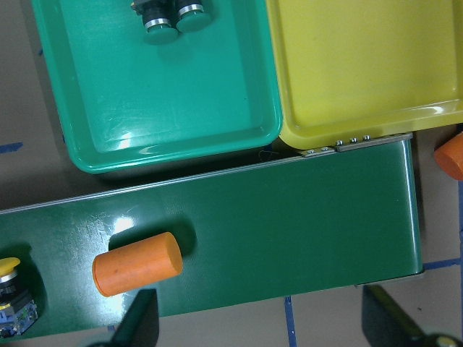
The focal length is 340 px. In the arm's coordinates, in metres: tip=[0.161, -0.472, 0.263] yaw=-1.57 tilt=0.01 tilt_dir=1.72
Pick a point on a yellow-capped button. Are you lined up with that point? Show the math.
Yellow-capped button: at (9, 264)
Spot straight below the gripper: (246, 207)
Error right in the picture ~ -0.250 m
Error up in the picture ~ -0.054 m
Picture right, in the arm's axes = (cos(yaw), sin(yaw)) = (cos(-1.57), sin(-1.57)) = (0.001, -1.000)
Picture up, in the arm's axes = (-sin(yaw), cos(yaw)) = (1.000, 0.001)
Move = error right * picture right + error up * picture up = -0.250 * (0.001, -1.000) + (-0.054) * (1.000, 0.001) = (-0.054, 0.250) m
New position = tip + move = (0.161, -0.472) + (-0.054, 0.250) = (0.107, -0.222) m
Length of the move = sqrt((-0.054)**2 + 0.250**2) = 0.256 m
Lined up (within 0.02 m)? 0.256 >= 0.02, so no
